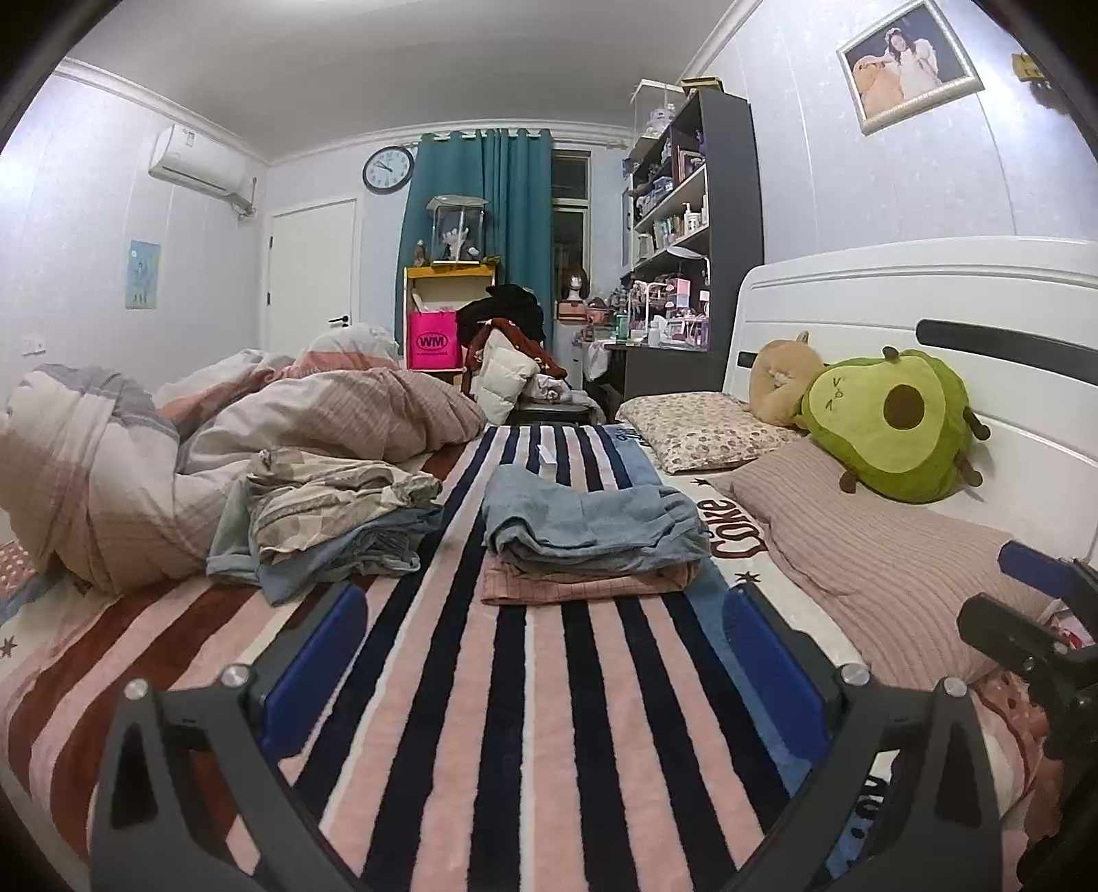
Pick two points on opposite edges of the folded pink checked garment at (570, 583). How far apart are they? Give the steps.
Real size ≈ 24.7 cm
Endpoints: (481, 580), (686, 587)
Apparent size = √((686 − 481)² + (587 − 580)²) = 205 px
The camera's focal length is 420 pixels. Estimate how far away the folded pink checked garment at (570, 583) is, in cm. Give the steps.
Depth = focal length × real size / apparent size = 420 × 24.7 / 205 = 50.6 cm
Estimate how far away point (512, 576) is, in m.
0.464
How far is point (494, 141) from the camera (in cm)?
236.5
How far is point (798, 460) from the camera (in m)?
0.679
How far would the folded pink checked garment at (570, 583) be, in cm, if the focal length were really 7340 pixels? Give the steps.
Depth = focal length × real size / apparent size = 7340 × 24.7 / 205 = 884.4 cm
